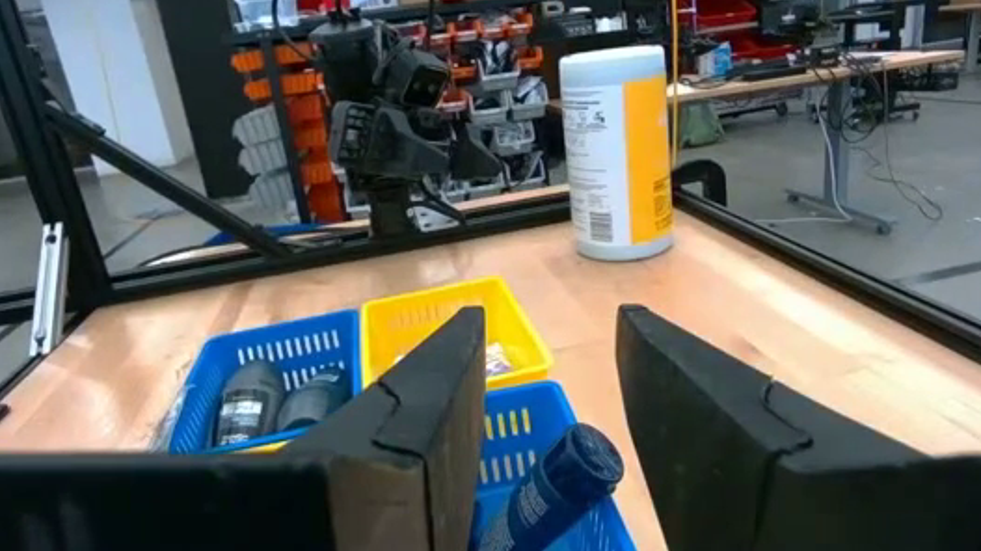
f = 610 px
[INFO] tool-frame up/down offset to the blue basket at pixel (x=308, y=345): down 167 mm
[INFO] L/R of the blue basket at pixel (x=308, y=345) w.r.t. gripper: left
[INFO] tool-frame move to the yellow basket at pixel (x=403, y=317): left 76 mm, down 166 mm, forward 301 mm
